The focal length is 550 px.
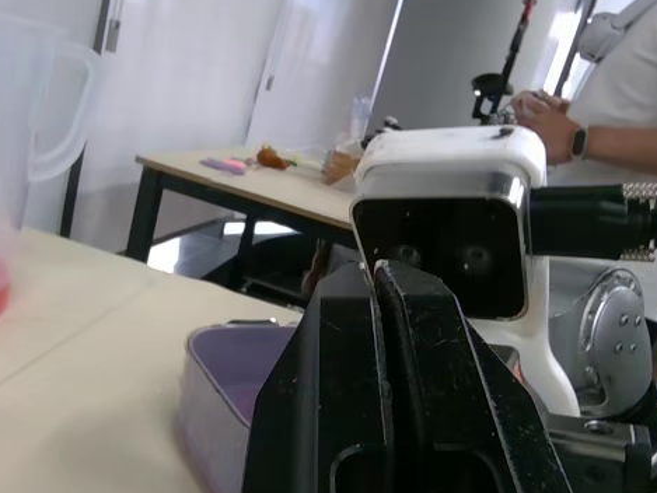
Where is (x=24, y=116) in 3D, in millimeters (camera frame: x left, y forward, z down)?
(250, 445, -107)

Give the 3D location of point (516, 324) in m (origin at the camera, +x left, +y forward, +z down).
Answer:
(-0.051, 0.152, 0.021)

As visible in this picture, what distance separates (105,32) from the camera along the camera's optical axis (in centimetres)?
117.8

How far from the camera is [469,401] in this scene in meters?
0.06

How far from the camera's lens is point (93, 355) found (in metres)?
0.47

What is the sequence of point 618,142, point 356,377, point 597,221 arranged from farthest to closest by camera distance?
point 618,142
point 597,221
point 356,377

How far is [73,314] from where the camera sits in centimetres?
52.6

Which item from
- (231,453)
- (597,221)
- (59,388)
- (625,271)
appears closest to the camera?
(597,221)

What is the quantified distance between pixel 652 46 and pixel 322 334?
1043mm

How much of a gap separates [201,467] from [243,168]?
48.32 inches

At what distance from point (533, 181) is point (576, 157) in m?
0.87

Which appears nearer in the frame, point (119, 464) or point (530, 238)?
point (530, 238)

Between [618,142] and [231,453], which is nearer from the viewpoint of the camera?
[231,453]

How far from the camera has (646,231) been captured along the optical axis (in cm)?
12.6

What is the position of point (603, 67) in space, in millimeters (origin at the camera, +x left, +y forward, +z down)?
(-473, 945, -308)

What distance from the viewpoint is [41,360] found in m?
0.44

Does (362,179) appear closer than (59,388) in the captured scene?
Yes

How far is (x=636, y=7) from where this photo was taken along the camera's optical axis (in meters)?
0.94

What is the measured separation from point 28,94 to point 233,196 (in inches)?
34.88

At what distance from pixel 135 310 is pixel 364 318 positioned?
0.54 metres

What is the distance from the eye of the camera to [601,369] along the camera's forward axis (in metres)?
0.24

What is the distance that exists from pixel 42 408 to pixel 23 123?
0.23 metres

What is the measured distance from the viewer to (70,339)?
0.48 meters
